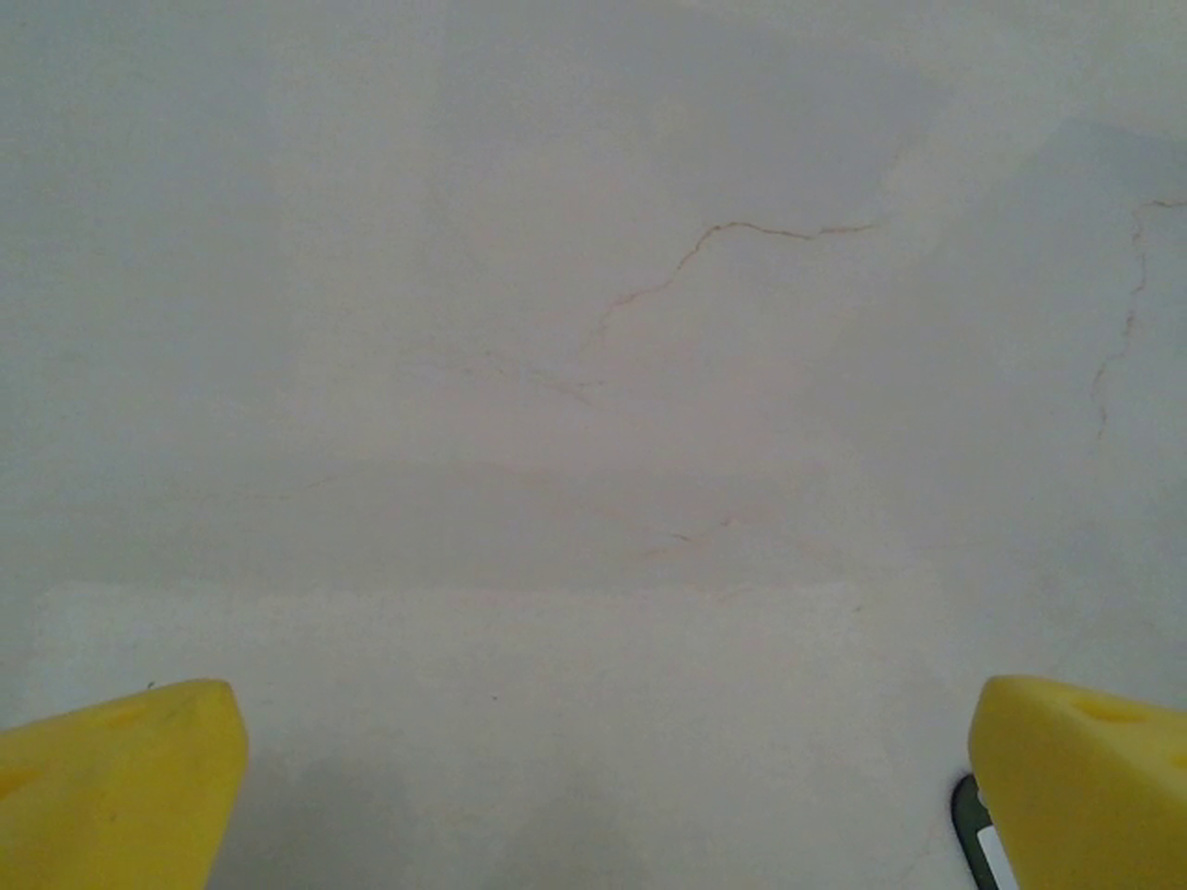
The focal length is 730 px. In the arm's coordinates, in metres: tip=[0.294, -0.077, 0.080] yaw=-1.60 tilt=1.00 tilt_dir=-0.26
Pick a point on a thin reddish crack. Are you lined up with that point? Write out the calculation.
Thin reddish crack: at (624, 301)
Where the gripper would land if lowered straight down: (499, 766)
Offset right in the picture ≈ 0.028 m
Offset up in the picture ≈ 0.127 m
Picture right, in the arm's axes = (cos(yaw), sin(yaw)) = (cos(-1.60), sin(-1.60)) = (-0.029, -1.000)
Picture up, in the arm's axes = (-sin(yaw), cos(yaw)) = (1.000, -0.029)
Move = offset right × picture right + offset up × picture up = 0.028 × (-0.029, -1.000) + 0.127 × (1.000, -0.029) = (0.126, -0.032) m
Target = tip + move = (0.294, -0.077) + (0.126, -0.032) = (0.420, -0.109) m
Distance to move = √(0.126² + (-0.032)²) = 0.130 m
Lined up (within 0.02 m)? 0.130 ≥ 0.02, so no
